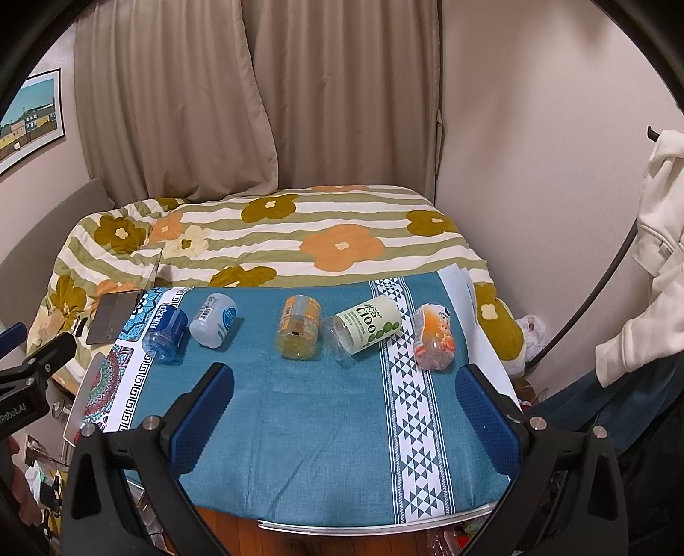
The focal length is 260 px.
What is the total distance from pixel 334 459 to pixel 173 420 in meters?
0.26

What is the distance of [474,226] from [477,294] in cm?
60.5

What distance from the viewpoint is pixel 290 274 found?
32.32 inches

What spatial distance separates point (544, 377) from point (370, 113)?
1454 mm

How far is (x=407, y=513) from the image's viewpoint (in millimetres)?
212

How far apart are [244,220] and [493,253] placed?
1.08 m

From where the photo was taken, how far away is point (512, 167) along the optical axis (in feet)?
2.41

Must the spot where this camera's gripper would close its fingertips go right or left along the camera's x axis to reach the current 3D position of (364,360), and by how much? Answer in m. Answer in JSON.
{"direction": "right", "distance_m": 0.030}

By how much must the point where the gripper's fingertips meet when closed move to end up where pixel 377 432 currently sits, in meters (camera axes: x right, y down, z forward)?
(0.043, 0.140, 0.166)

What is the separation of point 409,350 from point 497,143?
918 millimetres

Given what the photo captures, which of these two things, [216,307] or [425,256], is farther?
[425,256]

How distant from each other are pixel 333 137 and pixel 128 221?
1.23 metres

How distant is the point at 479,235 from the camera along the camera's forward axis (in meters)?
1.03

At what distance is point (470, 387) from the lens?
0.310 feet

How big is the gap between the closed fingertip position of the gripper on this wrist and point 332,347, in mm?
268

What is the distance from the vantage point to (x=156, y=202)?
123.7 centimetres

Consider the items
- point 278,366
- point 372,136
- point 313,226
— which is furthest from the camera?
point 372,136

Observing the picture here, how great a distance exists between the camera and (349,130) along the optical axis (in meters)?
1.24

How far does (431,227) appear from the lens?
981mm

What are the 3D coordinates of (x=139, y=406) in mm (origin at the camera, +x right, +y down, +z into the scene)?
(-327, 184, 298)

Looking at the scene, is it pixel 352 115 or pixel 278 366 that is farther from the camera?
pixel 352 115

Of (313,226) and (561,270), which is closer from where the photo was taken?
(561,270)

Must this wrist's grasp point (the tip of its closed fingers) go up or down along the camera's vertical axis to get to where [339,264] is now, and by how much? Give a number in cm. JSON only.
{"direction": "up", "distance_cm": 12.3}

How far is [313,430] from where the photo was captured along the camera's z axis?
29.8cm

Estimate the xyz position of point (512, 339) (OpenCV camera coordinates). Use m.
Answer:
(0.417, 0.118, 0.544)

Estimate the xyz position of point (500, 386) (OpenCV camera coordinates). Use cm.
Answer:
(19.5, 11.7, 26.7)

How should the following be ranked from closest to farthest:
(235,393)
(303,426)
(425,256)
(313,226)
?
(303,426) < (235,393) < (425,256) < (313,226)
